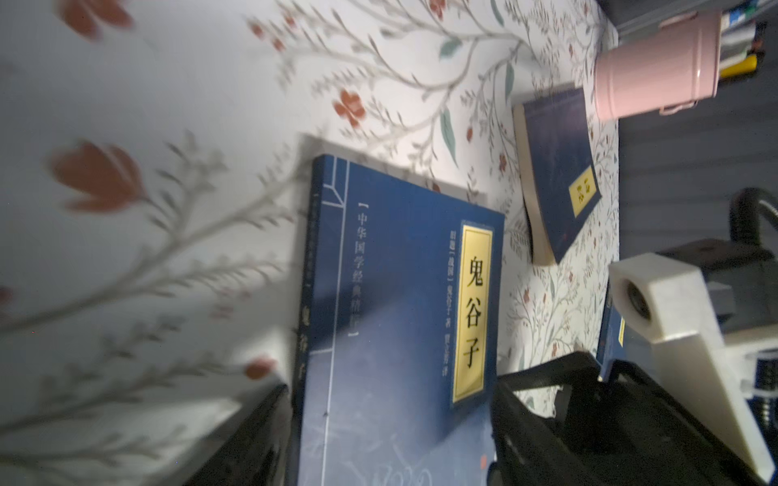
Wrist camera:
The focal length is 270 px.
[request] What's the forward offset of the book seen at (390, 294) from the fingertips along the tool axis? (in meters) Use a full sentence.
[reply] The along-axis distance from the fingertips to the book seen at (390, 294) works out to 0.029 meters.
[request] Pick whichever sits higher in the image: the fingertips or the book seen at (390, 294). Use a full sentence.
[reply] The book seen at (390, 294) is higher in the image.
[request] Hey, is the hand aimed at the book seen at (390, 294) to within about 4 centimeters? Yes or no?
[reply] yes
